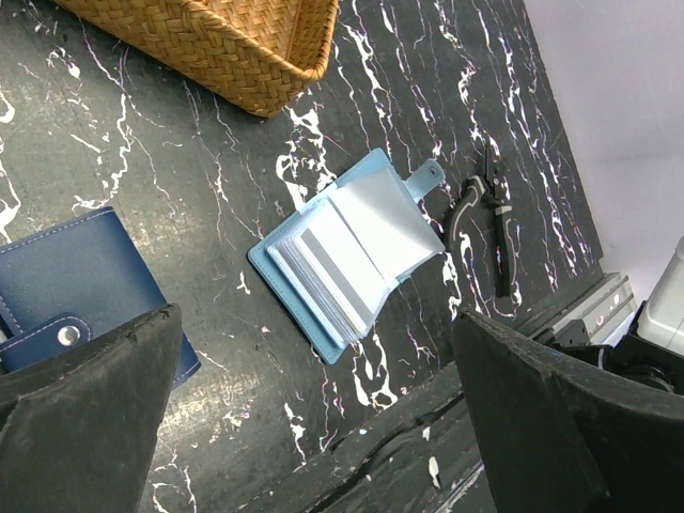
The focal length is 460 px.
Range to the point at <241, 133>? 33.2 centimetres.
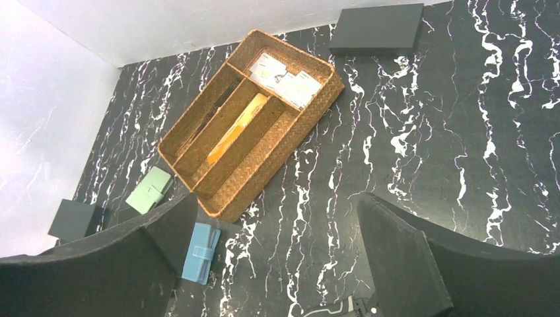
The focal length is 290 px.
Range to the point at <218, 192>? 60.0 centimetres.
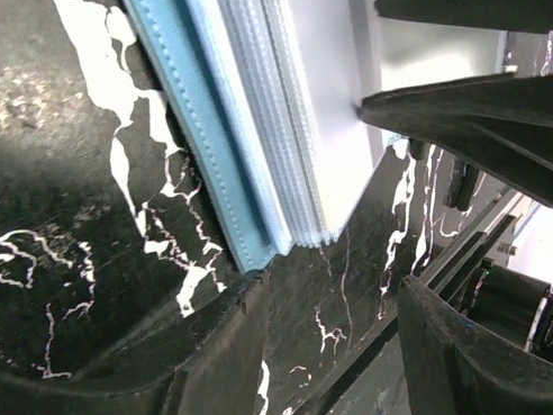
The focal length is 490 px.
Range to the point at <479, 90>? 13.8 centimetres.
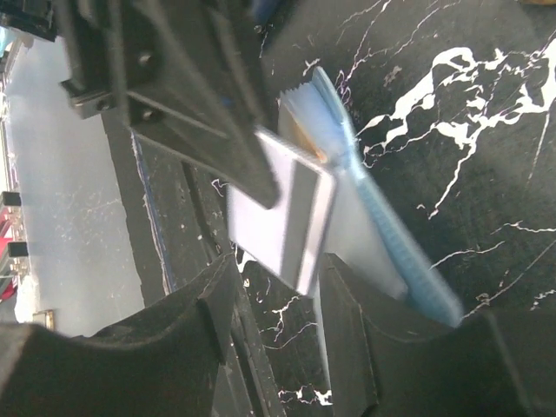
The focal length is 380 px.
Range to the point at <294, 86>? 27.2 centimetres.
